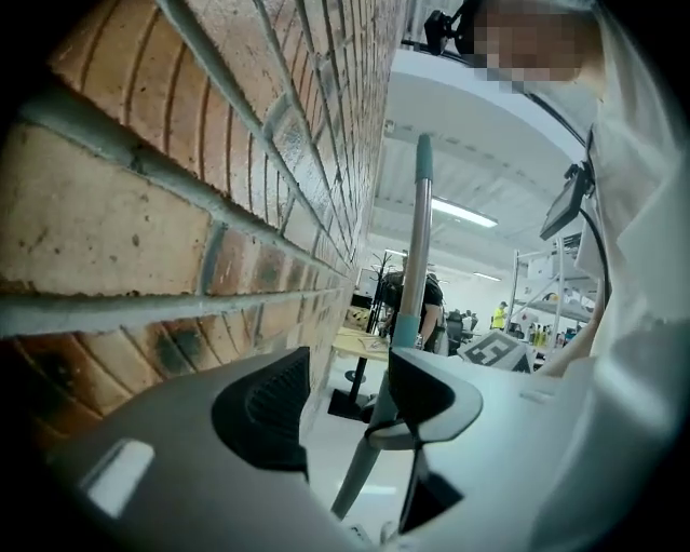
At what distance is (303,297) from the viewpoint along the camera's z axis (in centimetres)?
29.0

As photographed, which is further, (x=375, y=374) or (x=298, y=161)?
(x=375, y=374)

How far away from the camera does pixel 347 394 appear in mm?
1566

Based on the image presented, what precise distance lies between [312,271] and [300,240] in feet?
0.327

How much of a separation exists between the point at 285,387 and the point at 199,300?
74 millimetres

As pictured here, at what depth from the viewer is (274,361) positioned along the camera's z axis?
0.072 meters

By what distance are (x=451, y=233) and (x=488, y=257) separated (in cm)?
167.8

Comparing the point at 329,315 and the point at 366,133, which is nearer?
the point at 366,133

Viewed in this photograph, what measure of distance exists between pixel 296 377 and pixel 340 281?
2.324ft

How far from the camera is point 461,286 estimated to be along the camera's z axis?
4.002 m

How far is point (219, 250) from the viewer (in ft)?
0.297

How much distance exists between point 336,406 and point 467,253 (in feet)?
14.788

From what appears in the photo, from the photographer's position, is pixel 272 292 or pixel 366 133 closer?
pixel 272 292

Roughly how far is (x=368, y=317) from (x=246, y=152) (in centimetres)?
261.4

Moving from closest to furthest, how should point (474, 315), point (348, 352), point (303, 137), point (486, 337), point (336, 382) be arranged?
1. point (303, 137)
2. point (486, 337)
3. point (348, 352)
4. point (336, 382)
5. point (474, 315)

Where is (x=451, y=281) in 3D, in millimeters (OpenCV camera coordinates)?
(2982, 164, 4064)

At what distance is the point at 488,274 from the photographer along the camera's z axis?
3.706 m

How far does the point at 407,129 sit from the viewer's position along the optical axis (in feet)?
4.191

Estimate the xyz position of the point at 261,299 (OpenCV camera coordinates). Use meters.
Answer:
(-0.085, 0.025, 0.156)

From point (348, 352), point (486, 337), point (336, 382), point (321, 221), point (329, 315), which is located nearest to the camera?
point (486, 337)

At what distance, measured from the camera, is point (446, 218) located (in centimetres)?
276.9

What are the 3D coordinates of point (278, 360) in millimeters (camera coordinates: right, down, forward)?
(-33, 42, 73)

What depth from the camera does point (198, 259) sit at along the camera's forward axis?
0.076 meters
